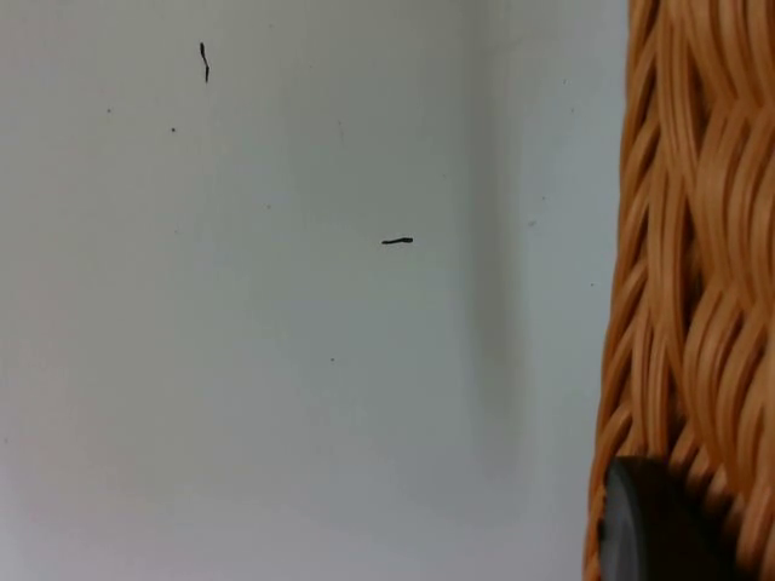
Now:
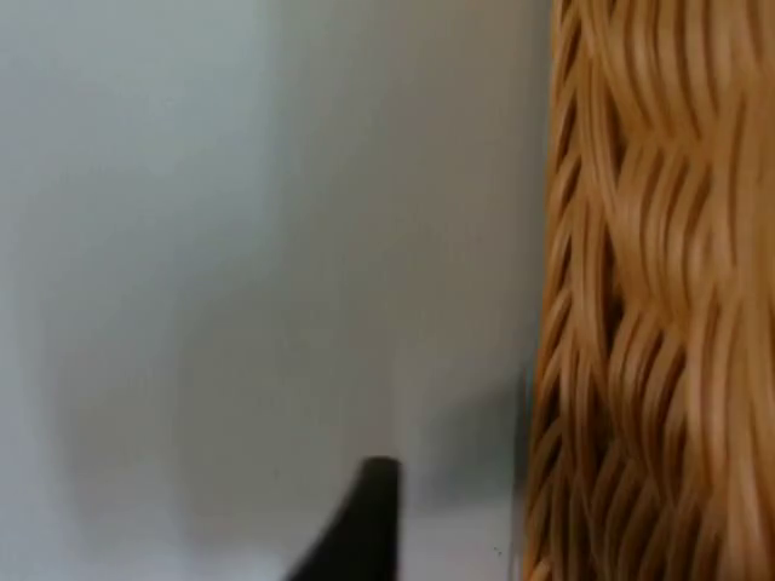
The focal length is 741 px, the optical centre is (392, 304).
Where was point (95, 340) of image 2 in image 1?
out of view
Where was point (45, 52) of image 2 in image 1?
out of view
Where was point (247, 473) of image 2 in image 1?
out of view
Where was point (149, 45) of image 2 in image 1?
out of view
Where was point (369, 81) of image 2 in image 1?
out of view
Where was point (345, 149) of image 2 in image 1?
out of view
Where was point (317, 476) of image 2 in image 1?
out of view
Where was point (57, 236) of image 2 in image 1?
out of view
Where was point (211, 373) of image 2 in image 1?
out of view
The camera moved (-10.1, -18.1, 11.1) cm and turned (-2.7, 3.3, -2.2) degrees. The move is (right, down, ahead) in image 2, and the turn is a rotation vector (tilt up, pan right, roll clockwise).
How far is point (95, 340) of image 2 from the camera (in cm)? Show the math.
Same point in image 1: out of view, so can't triangulate
Estimated depth ≈ 10.3 cm
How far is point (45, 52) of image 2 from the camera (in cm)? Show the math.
Same point in image 1: out of view, so can't triangulate
Estimated depth ≈ 9.3 cm
